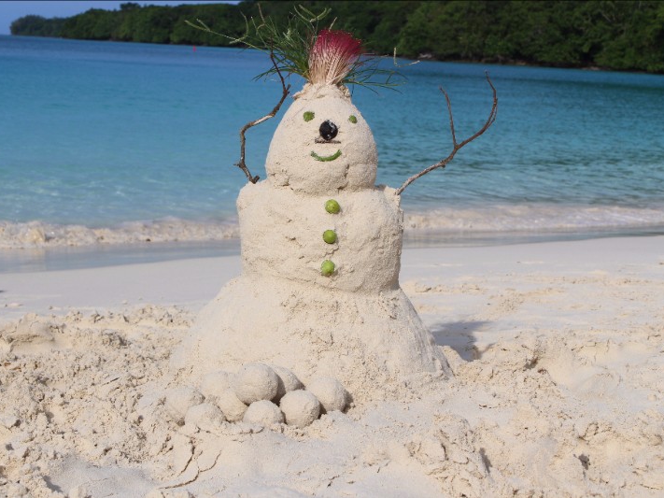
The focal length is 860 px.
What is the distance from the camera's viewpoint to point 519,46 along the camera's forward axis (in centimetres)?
6718

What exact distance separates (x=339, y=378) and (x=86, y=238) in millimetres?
6005

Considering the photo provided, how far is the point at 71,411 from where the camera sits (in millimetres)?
4032

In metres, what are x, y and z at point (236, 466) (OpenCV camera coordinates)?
(-0.39, 0.89, 3.50)

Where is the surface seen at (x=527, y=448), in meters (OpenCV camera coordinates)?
(0.85, 0.87, 3.73)

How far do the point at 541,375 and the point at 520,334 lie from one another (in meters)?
1.46

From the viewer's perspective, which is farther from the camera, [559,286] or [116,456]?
[559,286]

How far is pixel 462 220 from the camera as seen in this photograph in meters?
11.7

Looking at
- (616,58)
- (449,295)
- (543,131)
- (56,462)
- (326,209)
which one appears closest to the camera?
(56,462)

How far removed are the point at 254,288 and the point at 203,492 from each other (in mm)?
1309

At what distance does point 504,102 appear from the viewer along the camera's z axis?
3295 centimetres

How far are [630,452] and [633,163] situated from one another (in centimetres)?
1617

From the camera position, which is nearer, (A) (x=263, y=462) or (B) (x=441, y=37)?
(A) (x=263, y=462)

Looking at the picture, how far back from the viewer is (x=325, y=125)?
13.8ft

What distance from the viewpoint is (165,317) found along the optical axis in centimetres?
600

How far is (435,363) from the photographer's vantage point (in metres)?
4.46

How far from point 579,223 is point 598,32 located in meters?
55.0

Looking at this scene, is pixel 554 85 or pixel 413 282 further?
pixel 554 85

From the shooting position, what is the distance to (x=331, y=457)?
3.60m

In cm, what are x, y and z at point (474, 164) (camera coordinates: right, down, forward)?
(279, -164, 1677)

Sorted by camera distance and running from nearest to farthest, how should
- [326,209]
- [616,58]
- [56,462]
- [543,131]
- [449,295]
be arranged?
[56,462]
[326,209]
[449,295]
[543,131]
[616,58]

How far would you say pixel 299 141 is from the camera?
4.25 meters

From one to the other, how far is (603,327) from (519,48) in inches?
2541
